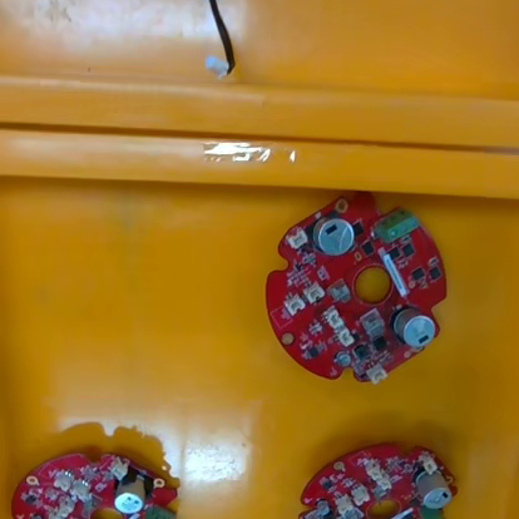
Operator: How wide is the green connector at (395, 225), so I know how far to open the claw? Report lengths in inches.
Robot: about 0.7 inches
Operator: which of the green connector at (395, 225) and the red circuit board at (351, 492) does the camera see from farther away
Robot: the red circuit board
